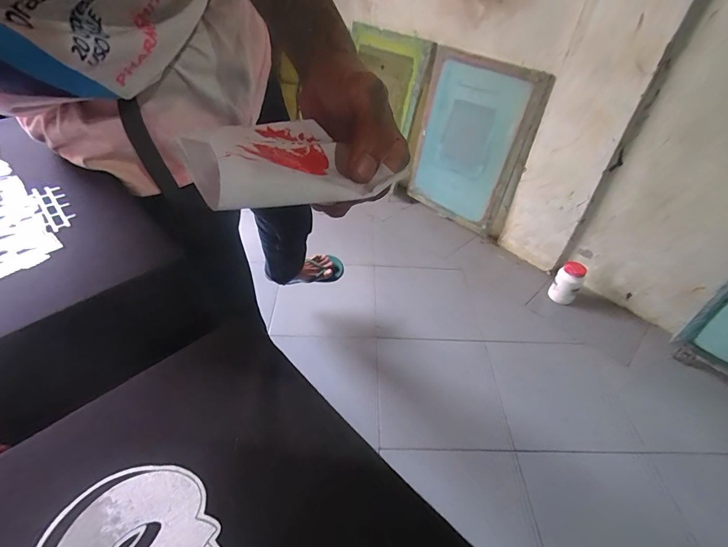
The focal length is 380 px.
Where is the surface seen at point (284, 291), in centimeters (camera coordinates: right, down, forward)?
(-32.0, 7.3, 153.7)

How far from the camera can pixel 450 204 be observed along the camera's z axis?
1.881m

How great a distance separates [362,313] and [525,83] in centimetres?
106.6

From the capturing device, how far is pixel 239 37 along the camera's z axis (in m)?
0.458

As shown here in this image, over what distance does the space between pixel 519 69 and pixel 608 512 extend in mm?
1490

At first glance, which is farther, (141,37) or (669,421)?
(669,421)

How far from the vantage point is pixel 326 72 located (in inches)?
10.55

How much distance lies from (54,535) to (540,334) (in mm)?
1620

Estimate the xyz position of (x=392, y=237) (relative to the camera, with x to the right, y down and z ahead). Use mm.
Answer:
(150, -188, 1963)

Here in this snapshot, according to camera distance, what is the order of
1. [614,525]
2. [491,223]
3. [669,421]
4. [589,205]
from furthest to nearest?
[491,223]
[589,205]
[669,421]
[614,525]

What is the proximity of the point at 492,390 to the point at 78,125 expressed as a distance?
1.315m

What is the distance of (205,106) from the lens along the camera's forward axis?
0.431 meters

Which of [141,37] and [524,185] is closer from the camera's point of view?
[141,37]

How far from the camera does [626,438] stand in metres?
1.191

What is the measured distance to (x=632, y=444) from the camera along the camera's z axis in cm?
117.8

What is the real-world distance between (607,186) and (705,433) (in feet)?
2.773

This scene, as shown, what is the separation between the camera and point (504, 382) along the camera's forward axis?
1.344m

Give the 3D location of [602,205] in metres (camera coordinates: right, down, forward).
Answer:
(0.893, -0.253, 1.419)

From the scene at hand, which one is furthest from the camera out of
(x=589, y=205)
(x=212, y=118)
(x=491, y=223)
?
(x=491, y=223)

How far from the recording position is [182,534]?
0.552 ft

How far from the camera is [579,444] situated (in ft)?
3.923

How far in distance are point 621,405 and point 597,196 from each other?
2.432ft

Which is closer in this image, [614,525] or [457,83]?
[614,525]
